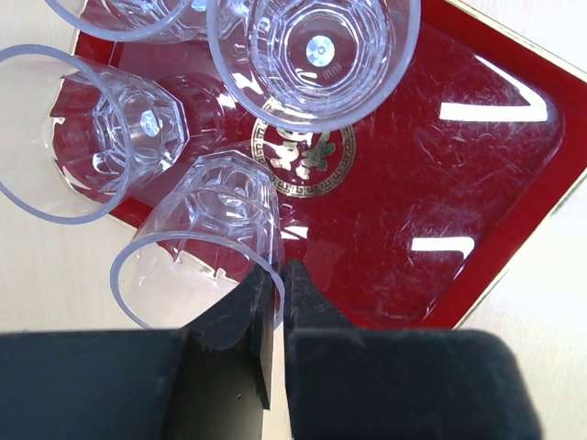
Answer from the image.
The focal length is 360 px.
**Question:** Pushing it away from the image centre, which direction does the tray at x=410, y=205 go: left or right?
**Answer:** right

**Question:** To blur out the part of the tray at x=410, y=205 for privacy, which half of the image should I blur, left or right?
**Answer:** right

